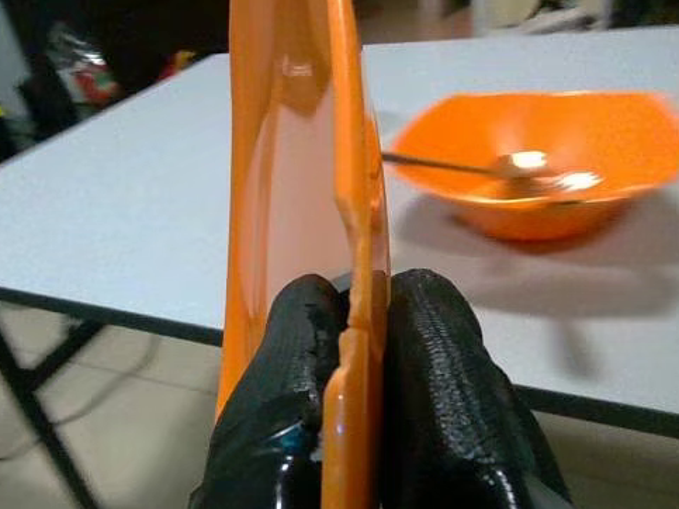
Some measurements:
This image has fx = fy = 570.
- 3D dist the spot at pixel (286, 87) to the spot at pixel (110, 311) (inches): 10.5
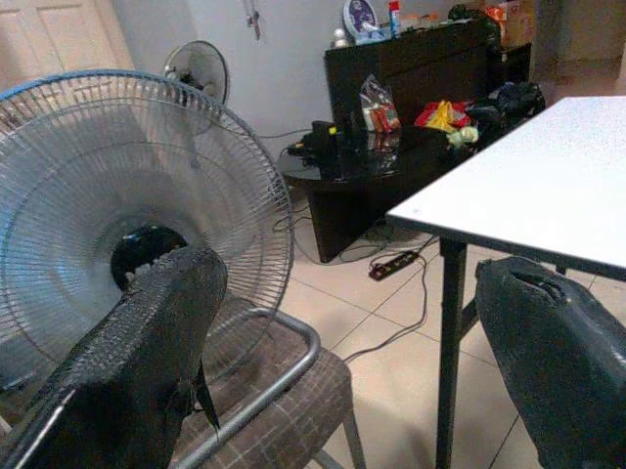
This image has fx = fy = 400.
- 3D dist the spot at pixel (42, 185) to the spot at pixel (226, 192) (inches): 8.0
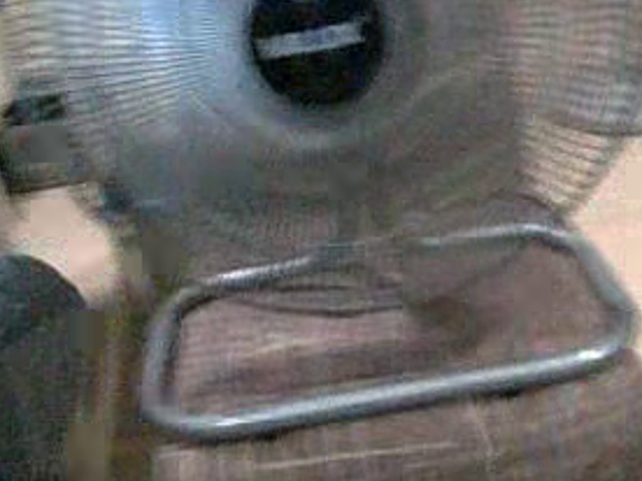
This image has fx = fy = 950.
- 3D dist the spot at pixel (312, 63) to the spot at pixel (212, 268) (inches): 13.4
